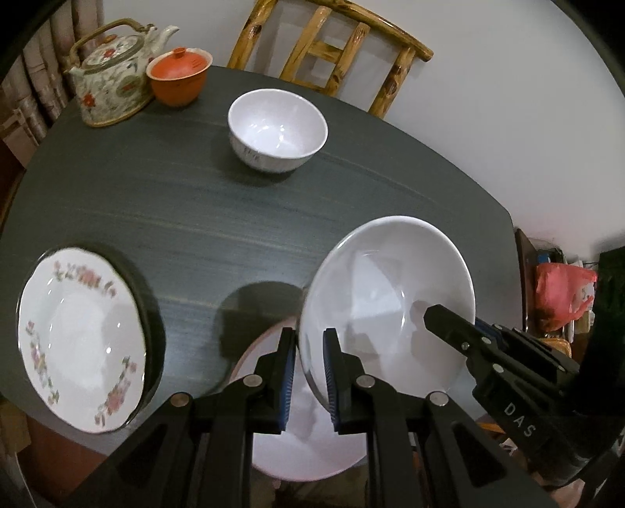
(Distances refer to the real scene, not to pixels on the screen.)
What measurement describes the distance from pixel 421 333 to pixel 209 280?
0.660 ft

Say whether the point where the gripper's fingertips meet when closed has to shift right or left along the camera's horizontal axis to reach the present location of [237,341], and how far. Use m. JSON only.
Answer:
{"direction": "left", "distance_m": 0.072}

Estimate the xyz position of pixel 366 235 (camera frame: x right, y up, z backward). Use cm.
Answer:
(3.0, 1.8, -12.3)

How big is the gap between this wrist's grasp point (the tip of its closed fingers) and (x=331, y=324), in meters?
0.023

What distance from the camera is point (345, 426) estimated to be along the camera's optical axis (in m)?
0.063

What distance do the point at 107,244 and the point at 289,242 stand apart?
212 millimetres

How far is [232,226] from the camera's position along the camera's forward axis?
25.0 cm

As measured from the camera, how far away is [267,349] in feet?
0.527

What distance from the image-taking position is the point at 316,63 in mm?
431

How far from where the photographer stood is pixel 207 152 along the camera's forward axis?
0.254 m

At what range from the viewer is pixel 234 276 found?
0.242 m

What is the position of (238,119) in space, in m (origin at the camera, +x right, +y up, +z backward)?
(-0.082, 0.175, -0.232)

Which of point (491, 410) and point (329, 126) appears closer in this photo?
point (491, 410)

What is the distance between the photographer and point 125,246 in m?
0.200

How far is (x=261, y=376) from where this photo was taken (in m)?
0.082

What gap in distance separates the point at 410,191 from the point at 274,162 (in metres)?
0.257

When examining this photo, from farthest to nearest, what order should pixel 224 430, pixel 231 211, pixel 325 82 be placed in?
pixel 325 82 → pixel 231 211 → pixel 224 430

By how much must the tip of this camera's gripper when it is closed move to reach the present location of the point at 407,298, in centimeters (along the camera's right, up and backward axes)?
(7.0, 1.4, -2.8)

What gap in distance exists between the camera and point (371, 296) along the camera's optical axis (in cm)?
15.7

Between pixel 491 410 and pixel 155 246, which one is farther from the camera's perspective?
pixel 155 246

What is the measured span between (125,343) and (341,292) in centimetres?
18.8

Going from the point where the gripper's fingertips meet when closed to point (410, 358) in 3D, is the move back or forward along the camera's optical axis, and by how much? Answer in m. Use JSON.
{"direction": "forward", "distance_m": 0.022}

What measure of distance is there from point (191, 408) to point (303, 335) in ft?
0.180

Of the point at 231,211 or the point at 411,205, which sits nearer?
the point at 231,211

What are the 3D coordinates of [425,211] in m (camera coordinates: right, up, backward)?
(0.207, 0.102, -0.377)

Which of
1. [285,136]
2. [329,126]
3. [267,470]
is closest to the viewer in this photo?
[267,470]

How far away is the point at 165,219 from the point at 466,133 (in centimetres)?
75.0
